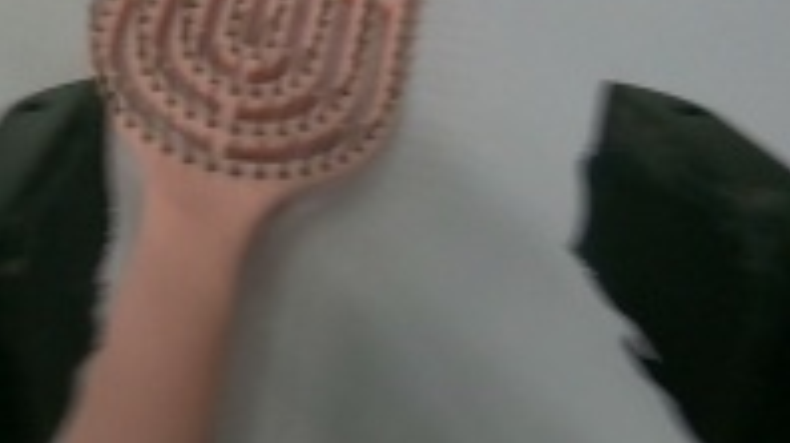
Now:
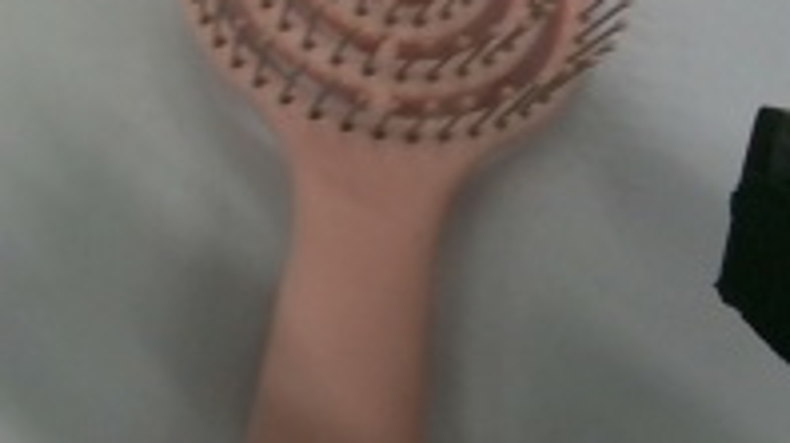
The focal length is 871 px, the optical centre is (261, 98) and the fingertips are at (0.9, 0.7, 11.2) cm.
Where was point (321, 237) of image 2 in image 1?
[157, 236]
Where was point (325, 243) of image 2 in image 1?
[159, 241]
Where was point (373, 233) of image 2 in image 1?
[196, 236]
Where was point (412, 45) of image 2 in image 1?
[249, 110]
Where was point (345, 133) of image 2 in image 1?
[186, 165]
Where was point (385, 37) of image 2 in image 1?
[229, 103]
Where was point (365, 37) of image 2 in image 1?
[213, 101]
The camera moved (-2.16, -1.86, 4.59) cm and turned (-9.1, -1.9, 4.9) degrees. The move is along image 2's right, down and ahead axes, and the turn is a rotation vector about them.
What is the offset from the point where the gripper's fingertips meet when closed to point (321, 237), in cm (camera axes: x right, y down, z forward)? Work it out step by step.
Match in image 1: (157, 236)
Lens distortion: small
With the camera's turn undone = (157, 236) rotated by (9.1, 1.9, -4.9) degrees = (193, 103)
Parallax in y = 103 − 237 = -134 px
Pixels from centre = 103 − 98 = 5 px
Depth = (focal length × move down − pixels from centre × move ahead) ÷ parallax = (871 × (-1.86) − 5 × 4.59) ÷ (-134) = (-1620.06 − 22.95) ÷ (-134) = -1643.01 ÷ (-134) = 12.3 cm
Right of the camera = (x − centre x) × depth ÷ focal length = (321 − 261) × 12.3 ÷ 871 = 0.8 cm
Down from the camera = (y − centre y) × depth ÷ focal length = (237 − 98) × 12.3 ÷ 871 = 2.0 cm
Offset = (right, down, depth) − fingertips = (0.8, 2.0, 12.3) − (0.9, 0.7, 11.2) = (-0.1, 1.3, 1.1) cm
Would the fingertips close on that exact spot? maybe
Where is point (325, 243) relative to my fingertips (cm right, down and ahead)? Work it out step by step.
Match in image 1: (159, 241)
Lens distortion: small
With the camera's turn undone = (159, 241) rotated by (9.1, 1.9, -4.9) degrees = (196, 108)
Parallax in y = 108 − 243 = -135 px
Pixels from centre = 108 − 98 = 10 px
Depth = (focal length × move down − pixels from centre × move ahead) ÷ parallax = (871 × (-1.86) − 10 × 4.59) ÷ (-135) = (-1620.06 − 45.9) ÷ (-135) = -1665.96 ÷ (-135) = 12.3 cm
Right of the camera = (x − centre x) × depth ÷ focal length = (325 − 261) × 12.3 ÷ 871 = 0.9 cm
Down from the camera = (y − centre y) × depth ÷ focal length = (243 − 98) × 12.3 ÷ 871 = 2.0 cm
Offset = (right, down, depth) − fingertips = (0.9, 2.0, 12.3) − (0.9, 0.7, 11.2) = (0.0, 1.3, 1.1) cm
Would the fingertips close on that exact spot? maybe
